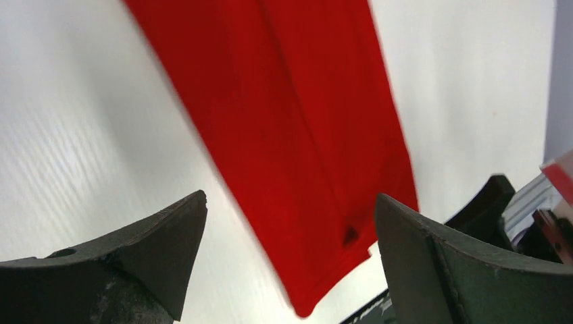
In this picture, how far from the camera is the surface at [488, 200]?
9.6 inches

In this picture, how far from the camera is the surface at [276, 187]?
10.9 inches

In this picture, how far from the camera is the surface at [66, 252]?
3.0 inches

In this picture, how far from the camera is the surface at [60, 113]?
7.5 inches

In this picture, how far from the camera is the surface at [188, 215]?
4.8 inches

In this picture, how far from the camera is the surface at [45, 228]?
7.8 inches

